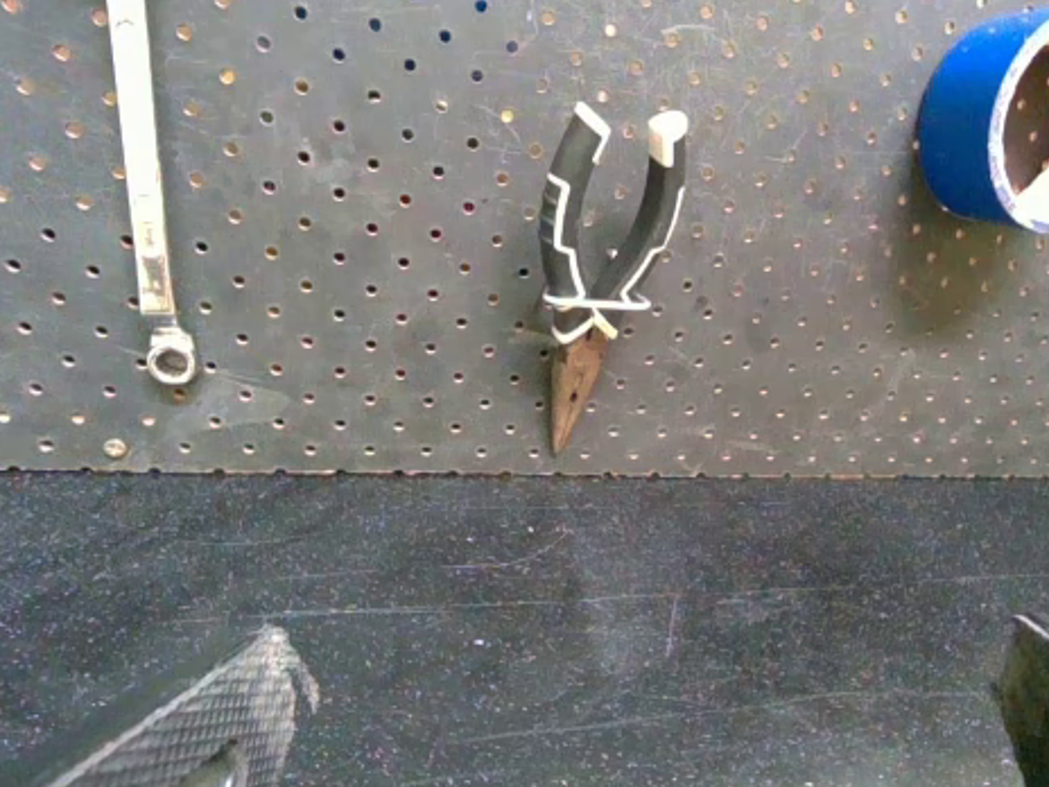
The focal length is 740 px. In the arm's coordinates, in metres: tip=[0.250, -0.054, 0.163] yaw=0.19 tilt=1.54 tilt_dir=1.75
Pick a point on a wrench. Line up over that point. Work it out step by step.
Wrench: at (141, 179)
Going straight down, the gripper lands: below the picture
Gap right in the picture ≈ -0.197 m
Gap up in the picture ≈ 0.201 m
Picture right, in the arm's axes = (cos(yaw), sin(yaw)) = (cos(0.19), sin(0.19)) = (0.982, 0.189)
Picture up, in the arm's axes = (-sin(yaw), cos(yaw)) = (-0.189, 0.982)
Move = gap right × picture right + gap up × picture up = -0.197 × (0.982, 0.189) + 0.201 × (-0.189, 0.982) = (-0.231, 0.160) m
Target = tip + move = (0.250, -0.054) + (-0.231, 0.160) = (0.019, 0.106) m
Length of the move = √((-0.231)² + 0.160²) = 0.281 m
Lined up before moving (within 0.02 m)? 0.281 ≥ 0.02, so no
